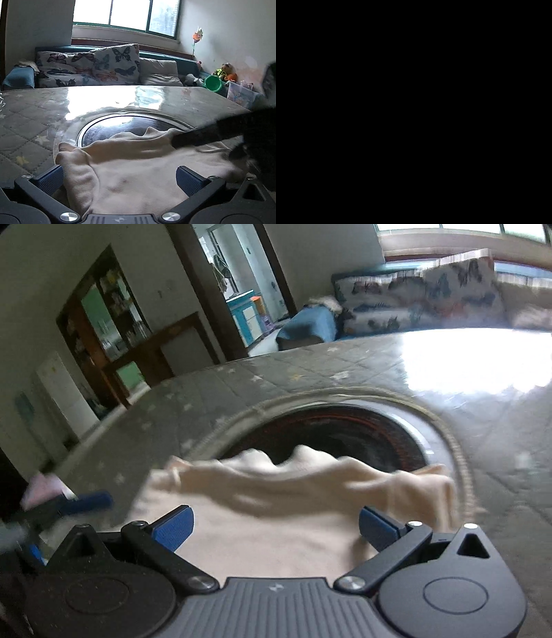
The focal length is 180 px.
Prompt: What distance is point <164, 55> from the camera at?
1) 3.9 ft
2) 7.7 ft
3) 2.0 ft
Response: 2

Prompt: What distance separates point <223, 67> from the camera?
1) 7.6 ft
2) 12.0 ft
Response: 1

Prompt: Let me know the depth of point <128, 179>.
1) 1.2 ft
2) 0.6 ft
Response: 2

Prompt: Which of point <221, 80> and point <8, 142> is at the front, depth-wise?
1) point <221, 80>
2) point <8, 142>
Response: 2

Prompt: Check whether the distance from the camera to point <216, 70> exceeds 5 ft.
1) Yes
2) No
Response: 1

Prompt: Please tell me the depth of point <91, 207> as seen from the camera.
1) 0.2 ft
2) 0.4 ft
Response: 2

